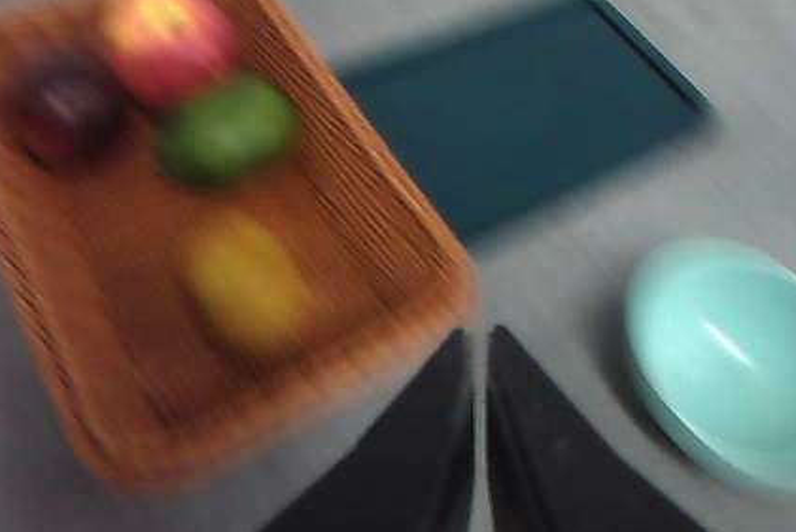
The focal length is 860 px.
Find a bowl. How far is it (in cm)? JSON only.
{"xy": [751, 372], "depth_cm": 49.2}
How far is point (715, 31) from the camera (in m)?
0.703
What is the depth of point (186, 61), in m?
0.491
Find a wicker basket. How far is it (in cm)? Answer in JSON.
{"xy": [157, 406], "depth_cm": 42.3}
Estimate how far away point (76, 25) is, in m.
0.518
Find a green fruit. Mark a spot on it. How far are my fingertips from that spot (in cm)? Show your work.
Where the fingertips would meet: pixel (488, 353), depth: about 12.3 cm
Green fruit: pixel (242, 125), depth: about 48.1 cm
Forward = object depth - fingertip depth = 48.1 - 12.3 = 35.8 cm
Right of the fingertips: about -13.5 cm
Down from the fingertips: about -4.1 cm
Total distance = sqrt(forward^2 + right^2 + down^2) = sqrt(35.8^2 + (-13.5)^2 + (-4.1)^2) = 38.5 cm
